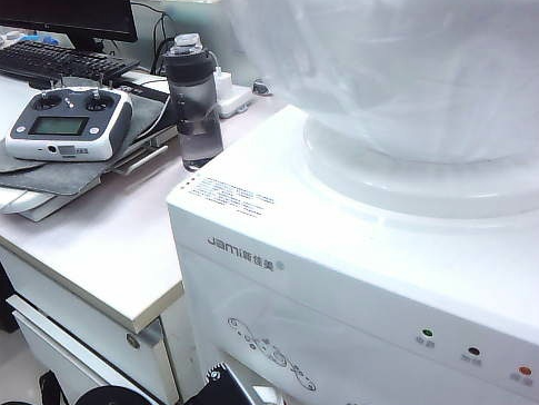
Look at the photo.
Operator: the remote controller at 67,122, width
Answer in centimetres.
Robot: 17.5 cm
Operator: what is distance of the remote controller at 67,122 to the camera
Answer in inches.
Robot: 30.1 in
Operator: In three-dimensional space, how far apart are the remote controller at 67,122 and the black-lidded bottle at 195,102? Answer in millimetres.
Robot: 195 mm
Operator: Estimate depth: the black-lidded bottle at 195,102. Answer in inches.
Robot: 29.7 in
